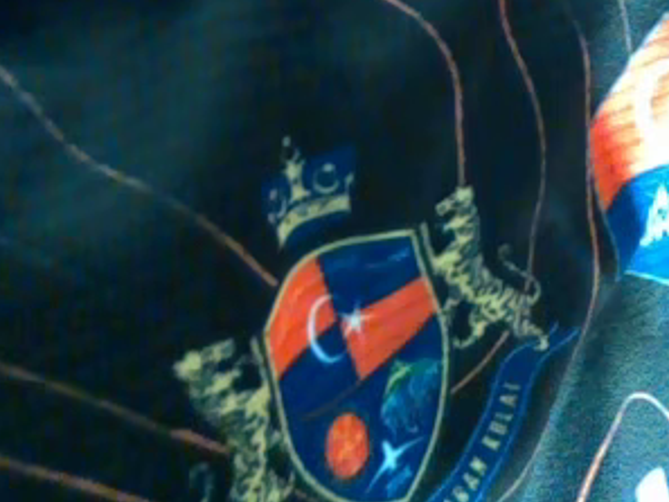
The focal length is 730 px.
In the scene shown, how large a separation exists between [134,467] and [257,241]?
28 mm

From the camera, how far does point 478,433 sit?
0.375 feet

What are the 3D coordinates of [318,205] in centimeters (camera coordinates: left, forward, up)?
(0.2, 9.7, 0.6)

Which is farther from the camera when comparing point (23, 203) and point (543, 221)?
point (543, 221)

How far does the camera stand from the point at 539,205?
0.118 m

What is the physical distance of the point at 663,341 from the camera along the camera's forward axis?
0.137 metres

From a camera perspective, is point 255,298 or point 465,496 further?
point 465,496

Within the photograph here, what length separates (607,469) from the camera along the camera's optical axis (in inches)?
5.28

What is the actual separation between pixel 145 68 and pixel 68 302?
0.027 meters

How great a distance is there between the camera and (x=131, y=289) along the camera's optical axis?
3.43 inches

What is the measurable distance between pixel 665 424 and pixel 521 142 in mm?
70

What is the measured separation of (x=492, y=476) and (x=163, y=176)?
0.231 feet

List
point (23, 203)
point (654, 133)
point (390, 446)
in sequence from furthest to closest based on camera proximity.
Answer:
point (654, 133) → point (390, 446) → point (23, 203)

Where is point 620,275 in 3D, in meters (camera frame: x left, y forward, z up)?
(-0.054, 0.132, -0.005)

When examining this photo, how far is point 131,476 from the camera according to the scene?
88 millimetres

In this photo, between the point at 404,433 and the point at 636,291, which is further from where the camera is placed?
the point at 636,291

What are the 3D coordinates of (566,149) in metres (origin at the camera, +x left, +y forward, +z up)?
(-0.040, 0.120, 0.017)

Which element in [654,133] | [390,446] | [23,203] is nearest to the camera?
[23,203]

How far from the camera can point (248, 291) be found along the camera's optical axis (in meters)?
0.094

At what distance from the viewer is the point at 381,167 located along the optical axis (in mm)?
101

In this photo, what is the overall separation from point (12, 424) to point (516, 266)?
7.1cm

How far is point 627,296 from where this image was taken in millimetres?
133

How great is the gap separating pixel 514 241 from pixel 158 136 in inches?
2.25
